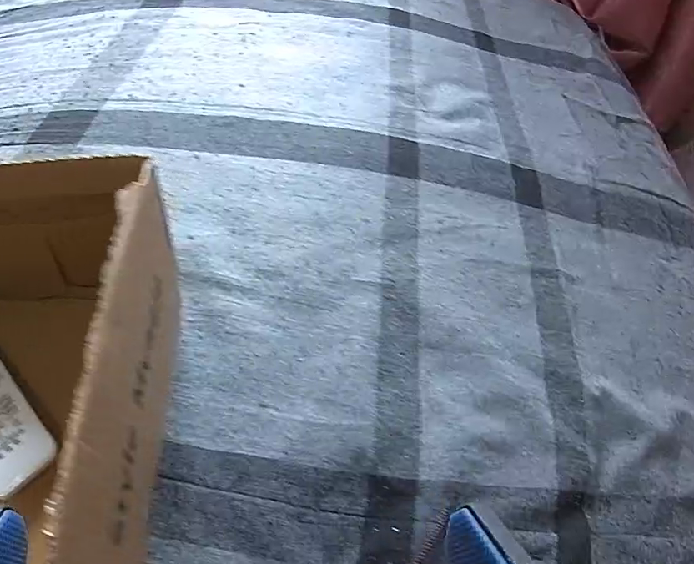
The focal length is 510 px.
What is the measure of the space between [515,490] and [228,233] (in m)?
0.25

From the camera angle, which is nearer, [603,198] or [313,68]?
[603,198]

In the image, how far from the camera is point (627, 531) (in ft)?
0.85

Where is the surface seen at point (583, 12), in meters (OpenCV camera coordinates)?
(0.555, -0.611, 0.952)

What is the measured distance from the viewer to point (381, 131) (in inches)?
17.94

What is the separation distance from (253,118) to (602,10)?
3.090 feet

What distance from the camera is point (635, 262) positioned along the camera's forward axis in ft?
1.34

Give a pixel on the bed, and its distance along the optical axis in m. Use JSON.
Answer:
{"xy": [416, 197], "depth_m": 0.408}

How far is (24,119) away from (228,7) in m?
0.30

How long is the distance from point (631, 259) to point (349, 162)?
10.32 inches

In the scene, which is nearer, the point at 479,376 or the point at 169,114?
the point at 479,376

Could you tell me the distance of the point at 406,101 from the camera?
0.49 meters

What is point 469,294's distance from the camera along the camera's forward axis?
1.163ft

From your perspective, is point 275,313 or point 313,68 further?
point 313,68

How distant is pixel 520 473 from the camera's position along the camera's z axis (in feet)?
0.90

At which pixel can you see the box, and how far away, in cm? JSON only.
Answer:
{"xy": [116, 448], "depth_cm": 17.5}

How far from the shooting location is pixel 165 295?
251 mm

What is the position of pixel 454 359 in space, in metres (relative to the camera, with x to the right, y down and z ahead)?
(0.068, 0.047, 0.318)

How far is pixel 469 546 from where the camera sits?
0.10 meters
